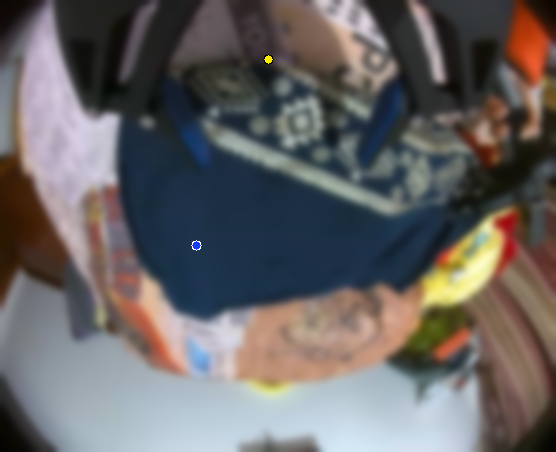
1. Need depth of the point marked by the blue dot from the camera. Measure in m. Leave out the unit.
0.154
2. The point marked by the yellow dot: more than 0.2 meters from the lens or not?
no
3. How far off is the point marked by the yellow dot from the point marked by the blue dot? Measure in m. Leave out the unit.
0.149
